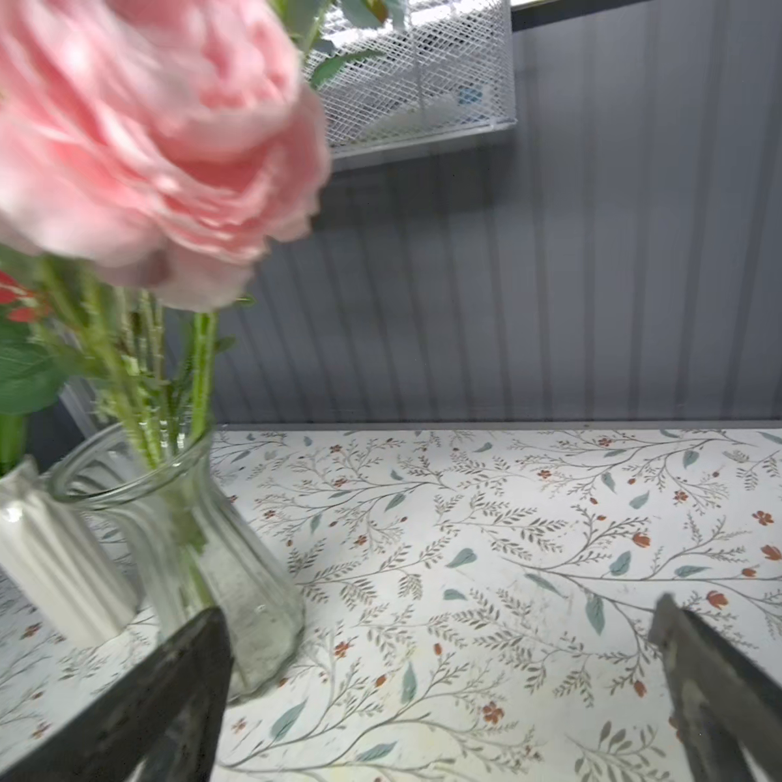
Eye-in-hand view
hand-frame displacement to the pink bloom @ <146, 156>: Left by 6.2 centimeters / up by 8.7 centimeters / forward by 3.5 centimeters
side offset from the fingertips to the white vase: Left by 34.8 centimeters
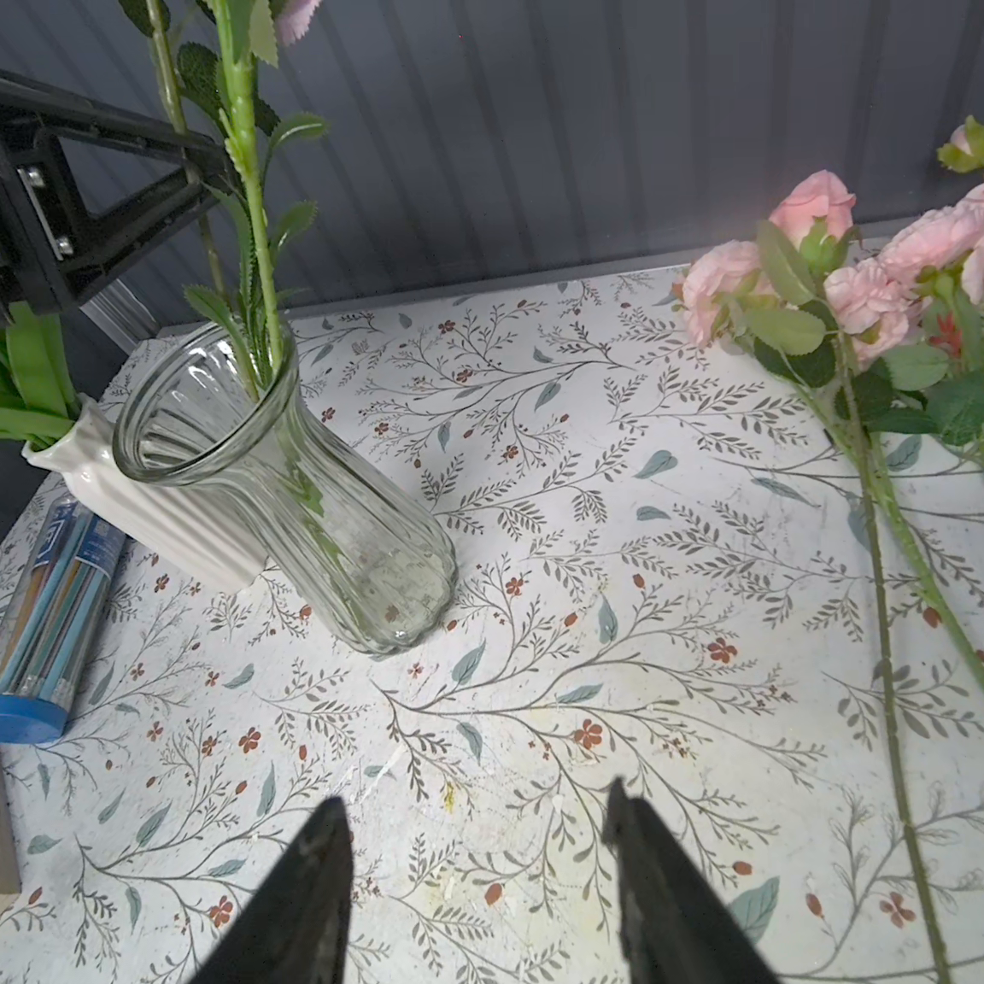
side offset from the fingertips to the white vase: Left by 23.0 centimeters
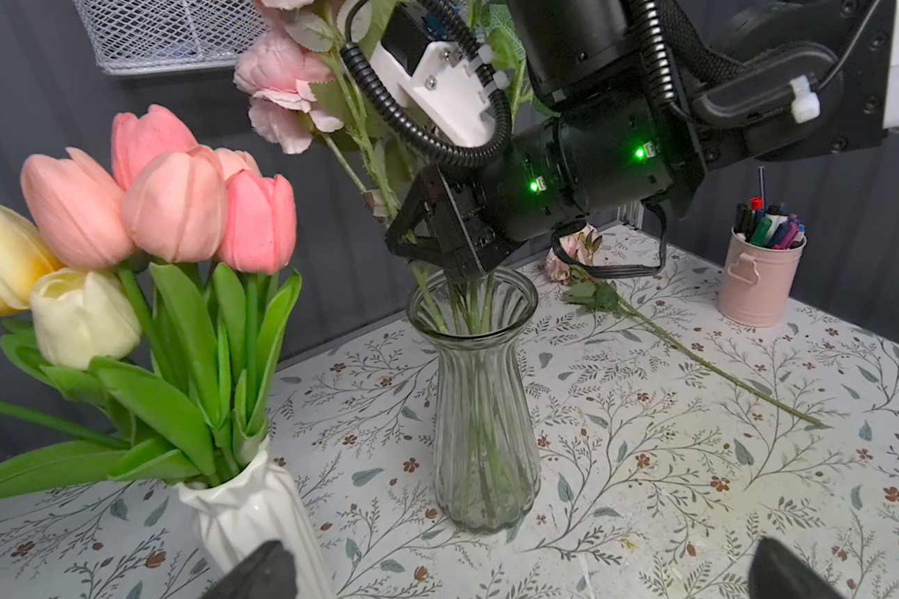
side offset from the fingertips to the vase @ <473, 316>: Left by 3.4 centimeters
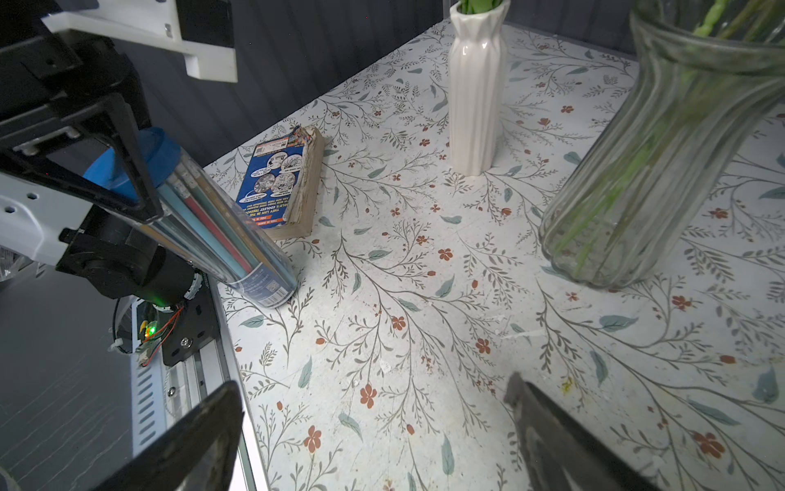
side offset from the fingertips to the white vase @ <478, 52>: Right by 9.2 centimeters
